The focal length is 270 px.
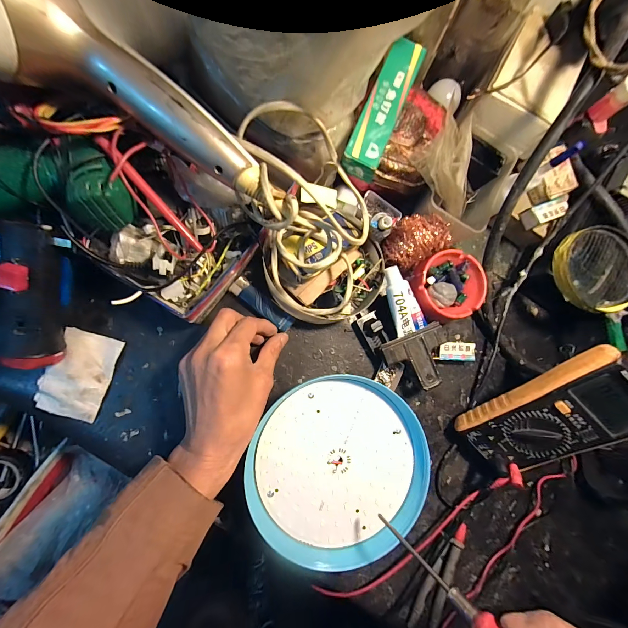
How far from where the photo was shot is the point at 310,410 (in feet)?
0.936

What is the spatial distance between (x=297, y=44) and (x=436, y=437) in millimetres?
403

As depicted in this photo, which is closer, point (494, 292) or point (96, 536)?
point (96, 536)

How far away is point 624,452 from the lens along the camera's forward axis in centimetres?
35.2

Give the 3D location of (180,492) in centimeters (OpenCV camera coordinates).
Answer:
(-10.2, 13.6, 20.8)

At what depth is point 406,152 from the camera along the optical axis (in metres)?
0.299

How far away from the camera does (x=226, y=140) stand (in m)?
0.209

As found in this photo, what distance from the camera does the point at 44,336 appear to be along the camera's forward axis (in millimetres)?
259

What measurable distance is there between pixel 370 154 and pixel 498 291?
0.251m

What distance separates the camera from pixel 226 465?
9.11 inches

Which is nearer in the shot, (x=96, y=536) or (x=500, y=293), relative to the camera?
(x=96, y=536)

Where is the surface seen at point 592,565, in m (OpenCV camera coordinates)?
(0.354, 0.319, 0.347)

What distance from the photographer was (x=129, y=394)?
0.982 feet

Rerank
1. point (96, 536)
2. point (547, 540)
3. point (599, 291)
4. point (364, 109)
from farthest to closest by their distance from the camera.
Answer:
point (547, 540), point (599, 291), point (364, 109), point (96, 536)

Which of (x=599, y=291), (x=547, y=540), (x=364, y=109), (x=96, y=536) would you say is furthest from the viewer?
(x=547, y=540)

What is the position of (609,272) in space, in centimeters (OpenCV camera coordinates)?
(33.6, -4.8, 31.1)

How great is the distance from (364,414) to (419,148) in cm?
29.8

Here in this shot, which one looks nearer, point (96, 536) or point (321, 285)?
point (96, 536)

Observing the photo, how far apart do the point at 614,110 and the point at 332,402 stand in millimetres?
415

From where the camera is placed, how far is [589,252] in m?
0.311

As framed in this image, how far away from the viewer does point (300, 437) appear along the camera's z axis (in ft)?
0.921

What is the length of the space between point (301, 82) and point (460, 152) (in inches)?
6.71

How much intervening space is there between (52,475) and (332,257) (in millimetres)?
474
